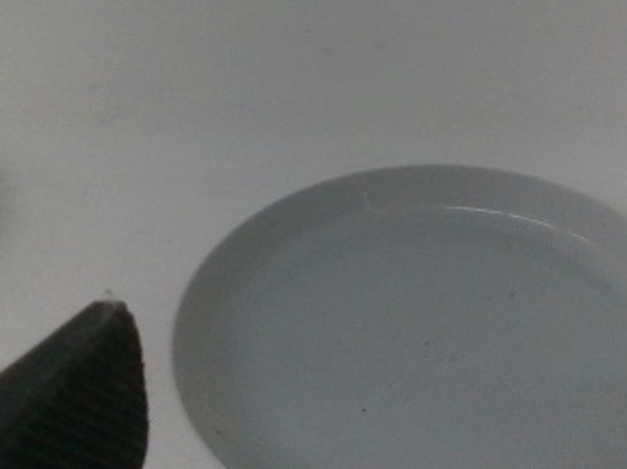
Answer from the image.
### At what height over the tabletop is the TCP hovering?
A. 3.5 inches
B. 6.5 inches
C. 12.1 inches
B

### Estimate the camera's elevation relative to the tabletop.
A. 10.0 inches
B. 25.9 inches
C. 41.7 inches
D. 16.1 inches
A

